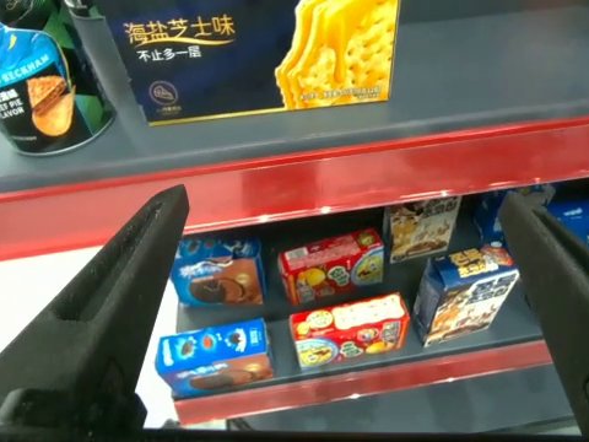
Can you measure point [255, 93] to point [492, 210]? Give it in cm. 51.5
Can you tell how far point [179, 52] is from the camera? Give it in cm. 22.7
What is the distance between the camera and point [101, 50]? Give it in cm. 32.5
Distance of point [327, 244] relative to point [179, 52]? Give it in cm. 39.3
Calculate the distance from point [101, 50] to point [361, 230]. Give it in cm. 42.0
